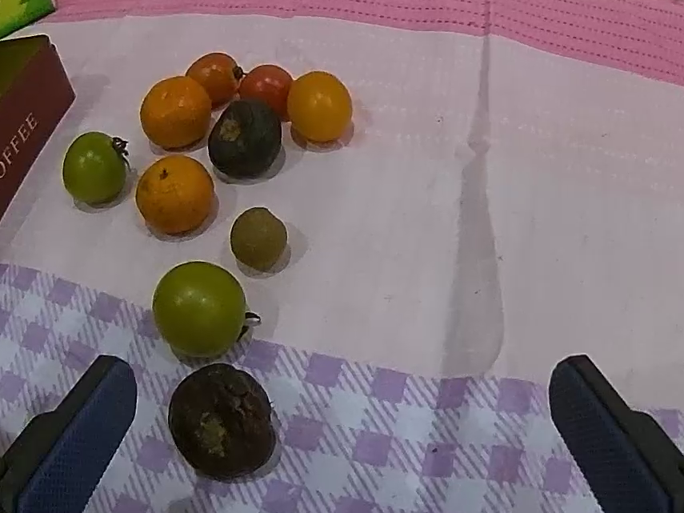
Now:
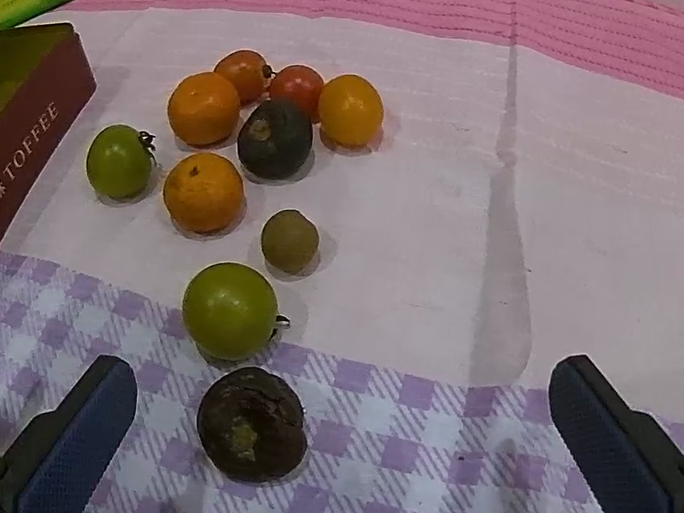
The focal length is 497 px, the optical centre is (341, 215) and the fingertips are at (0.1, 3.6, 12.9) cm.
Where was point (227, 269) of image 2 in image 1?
[195, 268]
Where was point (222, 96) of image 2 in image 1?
[192, 98]
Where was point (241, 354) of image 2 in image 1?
[212, 352]
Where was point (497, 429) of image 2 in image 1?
[469, 420]
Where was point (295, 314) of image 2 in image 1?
[266, 311]
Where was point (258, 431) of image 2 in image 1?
[226, 427]
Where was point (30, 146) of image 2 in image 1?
[9, 157]
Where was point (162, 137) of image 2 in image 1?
[135, 141]
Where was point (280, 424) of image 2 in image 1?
[245, 419]
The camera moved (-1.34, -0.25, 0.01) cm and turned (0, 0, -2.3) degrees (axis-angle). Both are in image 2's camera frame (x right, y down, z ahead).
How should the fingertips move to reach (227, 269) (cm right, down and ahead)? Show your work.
Same point in image 1: (195, 268)
Lens distortion: too large to triangulate
Estimated depth ≈ 18.1 cm
Right of the camera = (x − centre x) × depth ÷ focal length = (227 − 341) × 18.1 ÷ 497 = -4.2 cm
Down from the camera = (y − centre y) × depth ÷ focal length = (269 − 215) × 18.1 ÷ 497 = 2.0 cm
Offset = (right, down, depth) − fingertips = (-4.2, 2.0, 18.1) − (0.1, 3.6, 12.9) = (-4.3, -1.6, 5.2) cm
Between the fingers? no
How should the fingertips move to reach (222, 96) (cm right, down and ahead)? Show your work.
Same point in image 1: (192, 98)
Lens distortion: too large to triangulate
Estimated depth ≈ 25.1 cm
Right of the camera ≈ -6.3 cm
Down from the camera ≈ -6.3 cm
Offset = (right, down, depth) − fingertips = (-6.3, -6.3, 25.1) − (0.1, 3.6, 12.9) = (-6.4, -9.9, 12.2) cm
Between the fingers? no
